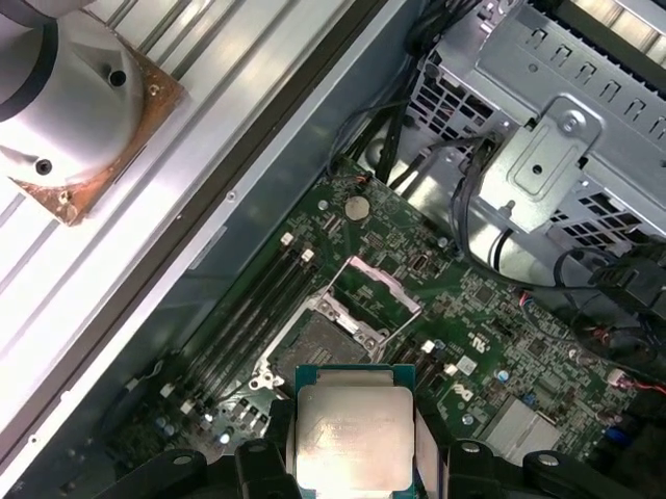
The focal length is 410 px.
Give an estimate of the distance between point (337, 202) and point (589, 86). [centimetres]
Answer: 18.7 centimetres.
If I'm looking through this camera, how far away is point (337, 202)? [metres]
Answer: 0.336 metres.
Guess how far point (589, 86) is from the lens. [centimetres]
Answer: 25.6 centimetres.
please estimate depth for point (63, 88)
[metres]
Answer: 0.282 metres.
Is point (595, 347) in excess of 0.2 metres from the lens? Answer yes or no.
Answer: Yes.
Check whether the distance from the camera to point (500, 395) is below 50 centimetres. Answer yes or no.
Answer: Yes.
